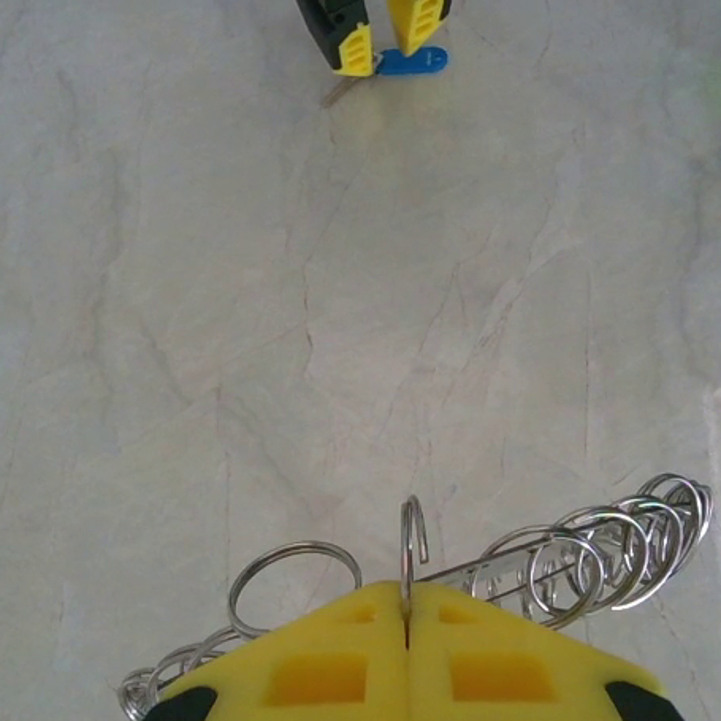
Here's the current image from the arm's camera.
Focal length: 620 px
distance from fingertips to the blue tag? approx 38 centimeters
